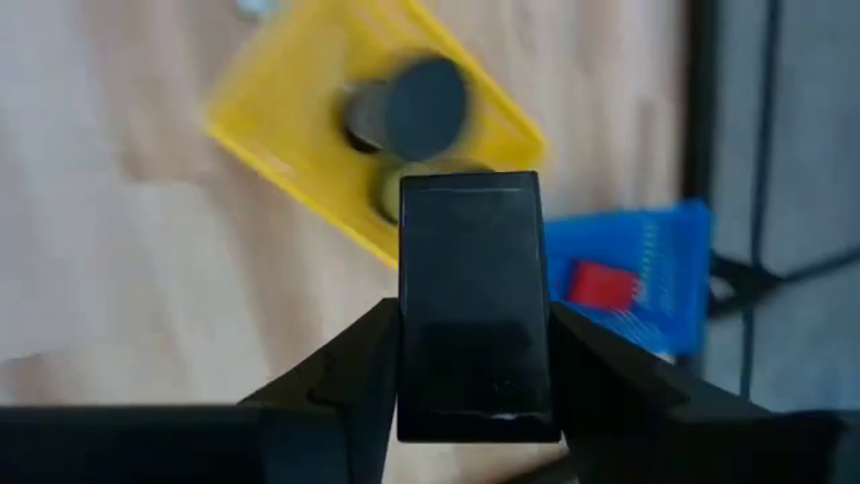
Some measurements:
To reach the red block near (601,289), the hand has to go right.
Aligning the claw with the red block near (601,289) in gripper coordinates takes 124 millimetres to the right and 100 millimetres down.
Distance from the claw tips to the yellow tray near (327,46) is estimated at 209 millimetres.
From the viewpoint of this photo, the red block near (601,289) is 348 millimetres away.
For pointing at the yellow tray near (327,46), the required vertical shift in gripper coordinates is up.
